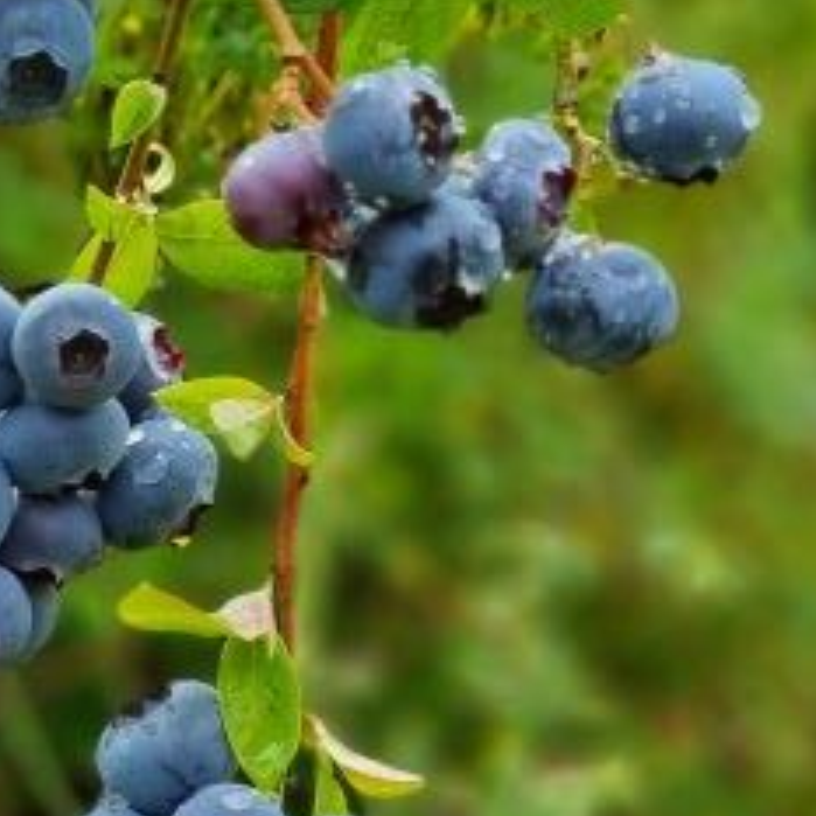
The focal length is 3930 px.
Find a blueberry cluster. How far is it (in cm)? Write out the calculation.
Pixel: (485, 201)
Endpoints: (225, 208), (744, 145)
Apparent size = √((744 − 225)² + (208 − 145)²) = 523 px
True size ≈ 5.0 cm
Depth = focal length × true size ÷ apparent size = 3930 × 5.0 ÷ 523 = 37.6 cm
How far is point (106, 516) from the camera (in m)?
0.394
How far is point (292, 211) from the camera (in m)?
0.377
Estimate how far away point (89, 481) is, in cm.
39.0
